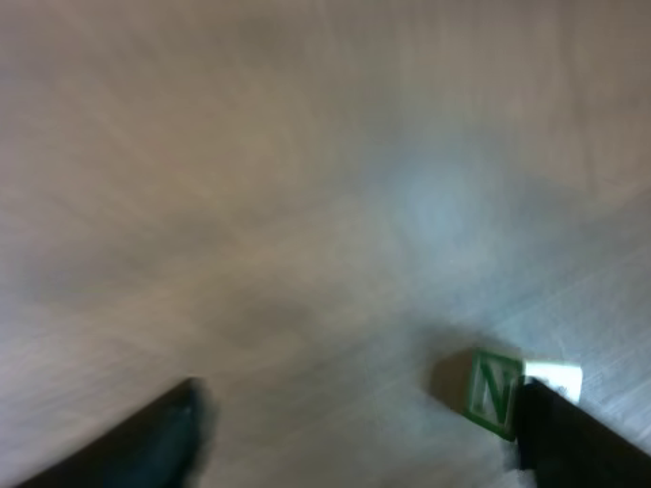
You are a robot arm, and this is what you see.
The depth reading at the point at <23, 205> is thirteen centimetres.
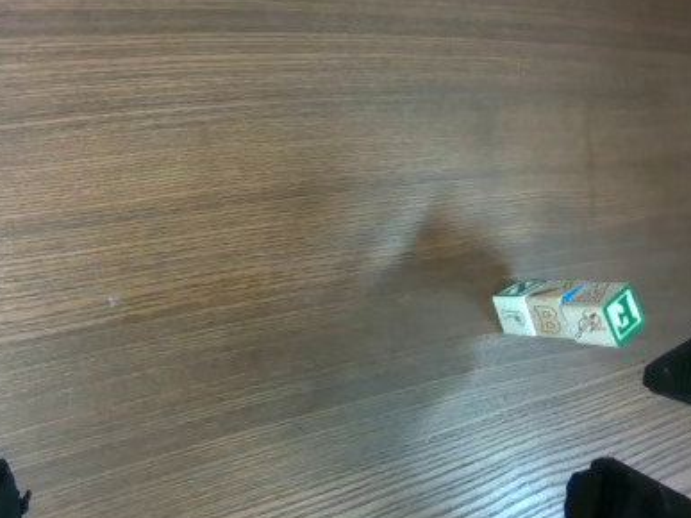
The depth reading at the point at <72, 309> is twenty-nine centimetres.
